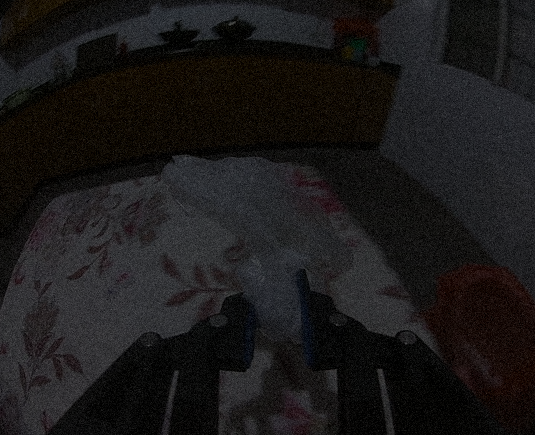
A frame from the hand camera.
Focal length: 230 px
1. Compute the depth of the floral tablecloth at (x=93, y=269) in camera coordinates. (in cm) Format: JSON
{"answer_cm": 21.5}
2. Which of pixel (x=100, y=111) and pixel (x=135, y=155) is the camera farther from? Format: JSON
{"answer": "pixel (x=135, y=155)"}
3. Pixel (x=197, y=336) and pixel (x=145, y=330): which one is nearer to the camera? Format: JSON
{"answer": "pixel (x=197, y=336)"}
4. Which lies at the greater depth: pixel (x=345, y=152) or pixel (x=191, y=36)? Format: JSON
{"answer": "pixel (x=345, y=152)"}
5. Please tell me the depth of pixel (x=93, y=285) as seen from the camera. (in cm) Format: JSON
{"answer_cm": 19.8}
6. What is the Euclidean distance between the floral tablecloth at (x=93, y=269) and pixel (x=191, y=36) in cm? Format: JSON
{"answer_cm": 167.1}
